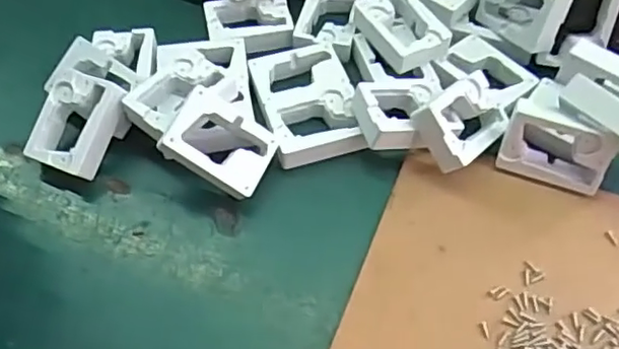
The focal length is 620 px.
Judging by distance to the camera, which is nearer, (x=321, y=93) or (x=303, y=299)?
(x=303, y=299)

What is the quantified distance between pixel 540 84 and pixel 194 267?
9.27 inches

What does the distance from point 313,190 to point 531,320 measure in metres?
0.136

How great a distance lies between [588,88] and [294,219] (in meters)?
0.174

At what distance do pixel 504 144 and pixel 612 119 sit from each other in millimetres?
57

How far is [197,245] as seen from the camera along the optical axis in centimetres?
33.7

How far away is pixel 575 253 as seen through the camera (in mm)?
333

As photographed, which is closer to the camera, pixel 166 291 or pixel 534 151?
pixel 166 291

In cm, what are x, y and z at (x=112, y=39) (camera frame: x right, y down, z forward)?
(-12.9, -8.8, 40.4)

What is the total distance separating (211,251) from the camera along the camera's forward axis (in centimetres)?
33.5

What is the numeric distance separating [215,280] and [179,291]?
0.063ft

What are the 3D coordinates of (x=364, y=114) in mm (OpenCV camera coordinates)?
(32, -35, 356)

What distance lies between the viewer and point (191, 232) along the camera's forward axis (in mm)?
343

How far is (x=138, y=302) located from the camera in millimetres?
315

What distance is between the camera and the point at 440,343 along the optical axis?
1.008ft

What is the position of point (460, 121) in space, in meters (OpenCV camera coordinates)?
(0.089, -0.031, 0.364)

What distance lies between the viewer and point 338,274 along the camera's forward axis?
327mm

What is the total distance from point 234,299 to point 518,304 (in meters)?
0.145

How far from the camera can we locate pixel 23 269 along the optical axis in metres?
0.333

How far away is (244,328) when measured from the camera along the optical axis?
0.309 m
